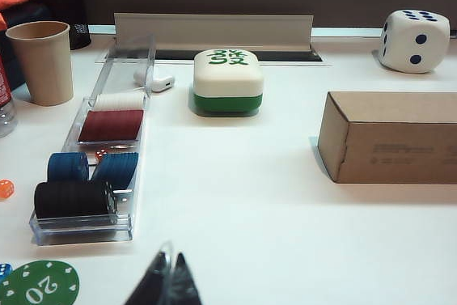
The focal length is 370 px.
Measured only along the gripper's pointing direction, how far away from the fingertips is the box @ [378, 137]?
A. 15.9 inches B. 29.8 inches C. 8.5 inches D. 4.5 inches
C.
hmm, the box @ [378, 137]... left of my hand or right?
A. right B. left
A.
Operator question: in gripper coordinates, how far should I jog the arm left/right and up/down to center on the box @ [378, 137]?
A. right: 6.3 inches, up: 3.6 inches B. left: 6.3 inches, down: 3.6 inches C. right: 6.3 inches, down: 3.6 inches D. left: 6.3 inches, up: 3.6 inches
C.
